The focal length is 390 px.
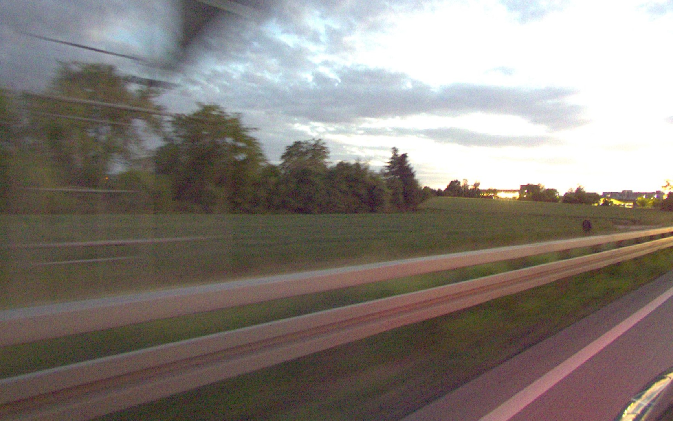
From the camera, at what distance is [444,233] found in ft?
73.7

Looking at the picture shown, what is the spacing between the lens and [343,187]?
153ft

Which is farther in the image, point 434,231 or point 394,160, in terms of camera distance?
point 394,160

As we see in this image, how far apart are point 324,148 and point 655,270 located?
59.9 metres

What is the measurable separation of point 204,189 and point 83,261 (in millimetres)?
26026

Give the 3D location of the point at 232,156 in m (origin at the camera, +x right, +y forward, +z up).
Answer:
(-10.12, 37.82, 5.09)

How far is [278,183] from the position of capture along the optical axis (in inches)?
2017

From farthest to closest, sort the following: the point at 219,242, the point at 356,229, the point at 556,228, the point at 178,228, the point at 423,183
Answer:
the point at 423,183 > the point at 556,228 > the point at 356,229 > the point at 178,228 > the point at 219,242

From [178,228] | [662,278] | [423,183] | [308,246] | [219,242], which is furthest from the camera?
[423,183]

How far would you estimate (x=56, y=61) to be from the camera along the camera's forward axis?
263 centimetres

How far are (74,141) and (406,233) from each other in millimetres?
30066

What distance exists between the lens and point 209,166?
37.0 meters

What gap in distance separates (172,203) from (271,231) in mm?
19250

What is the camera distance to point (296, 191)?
141 ft

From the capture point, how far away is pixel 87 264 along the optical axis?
10.7 meters

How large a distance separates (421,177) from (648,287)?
52242 millimetres

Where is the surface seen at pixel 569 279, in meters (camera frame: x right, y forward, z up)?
(4.49, 7.61, -1.28)

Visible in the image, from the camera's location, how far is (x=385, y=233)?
20.1m

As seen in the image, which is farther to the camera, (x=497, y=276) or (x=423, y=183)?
(x=423, y=183)

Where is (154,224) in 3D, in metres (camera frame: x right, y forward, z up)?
(-9.32, 19.88, -0.71)

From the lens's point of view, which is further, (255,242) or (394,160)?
(394,160)

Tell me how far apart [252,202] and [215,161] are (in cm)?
533

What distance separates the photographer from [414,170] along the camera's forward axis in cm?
5873
